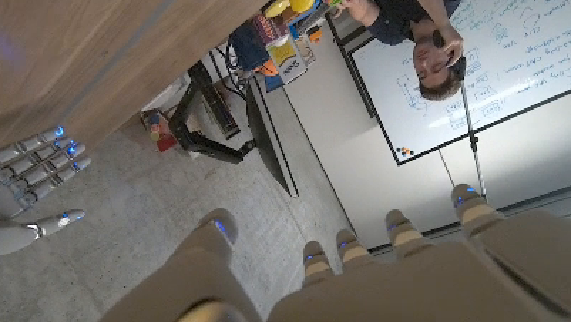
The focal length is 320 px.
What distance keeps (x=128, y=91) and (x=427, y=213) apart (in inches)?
91.15

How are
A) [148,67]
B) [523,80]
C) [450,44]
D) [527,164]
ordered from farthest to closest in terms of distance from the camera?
[527,164] → [523,80] → [450,44] → [148,67]

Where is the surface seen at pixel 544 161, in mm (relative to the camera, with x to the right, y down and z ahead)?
(1719, 8, 2010)

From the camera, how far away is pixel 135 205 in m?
1.179

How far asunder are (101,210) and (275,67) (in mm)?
760

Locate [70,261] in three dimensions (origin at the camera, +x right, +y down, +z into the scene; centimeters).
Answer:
(-62.5, 27.3, 93.8)

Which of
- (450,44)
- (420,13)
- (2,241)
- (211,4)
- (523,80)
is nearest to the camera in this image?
(2,241)

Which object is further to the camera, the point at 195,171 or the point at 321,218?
the point at 321,218

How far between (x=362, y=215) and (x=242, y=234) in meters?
1.396

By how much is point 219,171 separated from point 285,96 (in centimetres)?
115.2

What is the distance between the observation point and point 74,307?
35.20 inches

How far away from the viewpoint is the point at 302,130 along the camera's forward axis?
2.626m

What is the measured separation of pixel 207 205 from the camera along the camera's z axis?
1.456 meters

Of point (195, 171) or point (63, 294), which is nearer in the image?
point (63, 294)

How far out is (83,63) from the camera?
481 mm

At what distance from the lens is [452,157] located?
2.230 metres

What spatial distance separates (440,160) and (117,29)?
2.277m

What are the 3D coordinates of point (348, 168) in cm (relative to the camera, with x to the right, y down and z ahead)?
(52.1, 6.6, 257.3)

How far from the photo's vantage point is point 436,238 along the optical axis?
234.3 centimetres

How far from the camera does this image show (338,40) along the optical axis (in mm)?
2113

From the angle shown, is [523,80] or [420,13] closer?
[420,13]

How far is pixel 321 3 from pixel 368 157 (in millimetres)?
1567

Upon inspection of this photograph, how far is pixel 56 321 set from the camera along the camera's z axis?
85.0 centimetres
